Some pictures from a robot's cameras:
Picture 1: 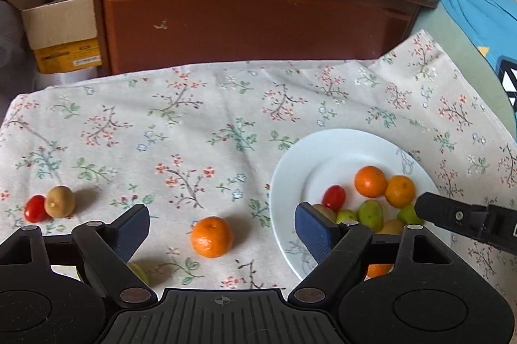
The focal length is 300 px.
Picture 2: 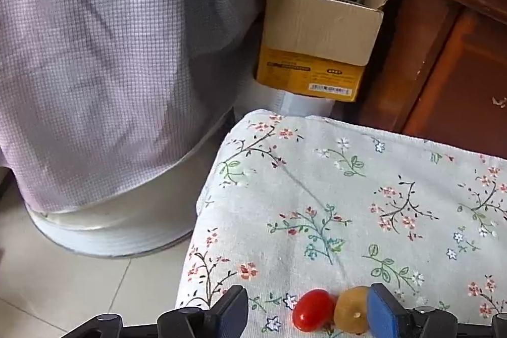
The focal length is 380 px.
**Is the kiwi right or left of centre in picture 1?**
Left.

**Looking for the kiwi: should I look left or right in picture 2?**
Right.

